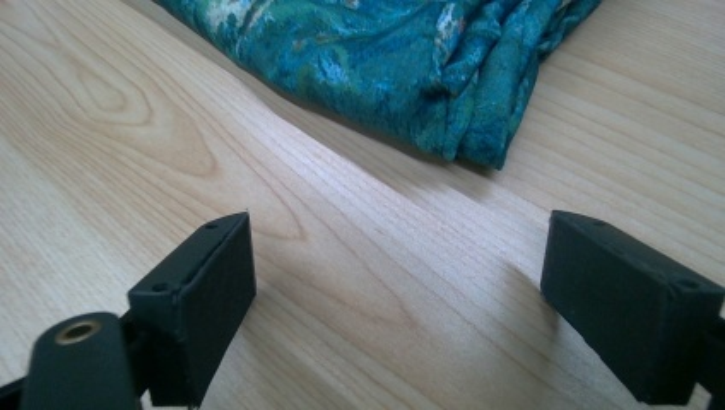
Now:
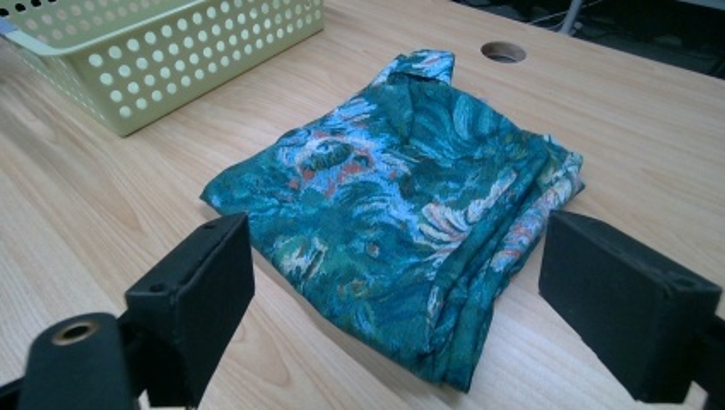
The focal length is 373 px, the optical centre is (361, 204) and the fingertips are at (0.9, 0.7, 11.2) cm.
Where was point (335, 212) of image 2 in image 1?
out of view
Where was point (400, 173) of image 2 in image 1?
out of view
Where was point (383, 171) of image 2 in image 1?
out of view
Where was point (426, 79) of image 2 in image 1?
out of view
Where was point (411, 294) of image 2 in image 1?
[409, 19]
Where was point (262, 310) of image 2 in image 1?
[180, 86]
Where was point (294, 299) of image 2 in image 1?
[230, 73]
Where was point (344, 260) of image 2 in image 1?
[304, 5]
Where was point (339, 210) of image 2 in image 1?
out of view
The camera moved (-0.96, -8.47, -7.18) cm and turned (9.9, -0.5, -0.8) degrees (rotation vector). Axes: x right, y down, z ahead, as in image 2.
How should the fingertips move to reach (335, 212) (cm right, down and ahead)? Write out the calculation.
In image 1: out of view, so can't triangulate
Depth by eye ≈ 25.2 cm
Right of the camera = (x − centre x) × depth ÷ focal length = (335 − 361) × 25.2 ÷ 373 = -1.8 cm
Down from the camera = (y − centre y) × depth ÷ focal length = (212 − 204) × 25.2 ÷ 373 = 0.5 cm
From the fingertips = (right, down, depth) − fingertips = (-1.8, 0.5, 25.2) − (0.9, 0.7, 11.2) = (-2.7, -0.2, 14.0) cm
If I closed now, would that point be between the fingertips? no
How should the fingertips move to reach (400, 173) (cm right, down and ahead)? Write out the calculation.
In image 1: out of view, so can't triangulate
Depth by eye ≈ 26.3 cm
Right of the camera = (x − centre x) × depth ÷ focal length = (400 − 361) × 26.3 ÷ 373 = 2.7 cm
Down from the camera = (y − centre y) × depth ÷ focal length = (173 − 204) × 26.3 ÷ 373 = -2.2 cm
From the fingertips = (right, down, depth) − fingertips = (2.7, -2.2, 26.3) − (0.9, 0.7, 11.2) = (1.8, -2.9, 15.1) cm
If I closed now, would that point be between the fingertips? no
